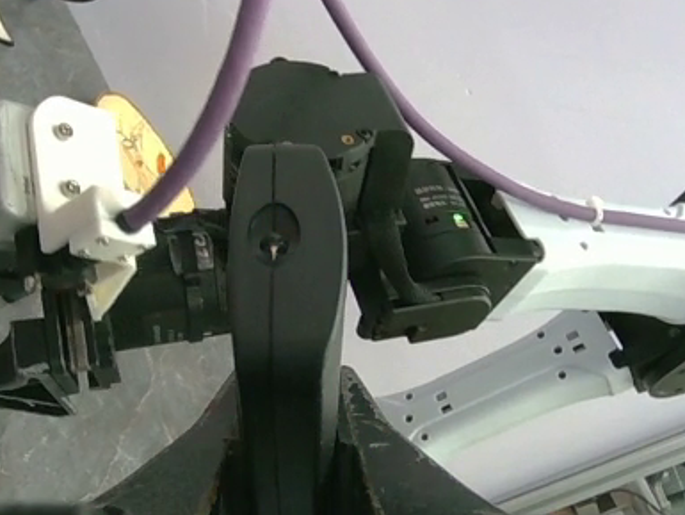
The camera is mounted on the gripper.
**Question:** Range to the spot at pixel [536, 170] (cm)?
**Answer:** 83.4cm.

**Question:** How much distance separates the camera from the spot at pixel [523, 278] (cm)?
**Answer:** 34.1cm.

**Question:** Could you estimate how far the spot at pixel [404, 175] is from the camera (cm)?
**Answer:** 27.8cm.

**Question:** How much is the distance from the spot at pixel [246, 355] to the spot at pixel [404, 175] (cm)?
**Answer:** 20.6cm.

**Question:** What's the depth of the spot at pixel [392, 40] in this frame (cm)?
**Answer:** 81.7cm.

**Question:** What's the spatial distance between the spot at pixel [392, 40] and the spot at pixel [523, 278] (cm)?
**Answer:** 54.3cm.

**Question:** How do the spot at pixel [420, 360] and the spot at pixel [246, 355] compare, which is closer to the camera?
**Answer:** The spot at pixel [246, 355].

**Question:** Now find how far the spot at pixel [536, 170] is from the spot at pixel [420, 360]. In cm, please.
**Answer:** 26.8cm.

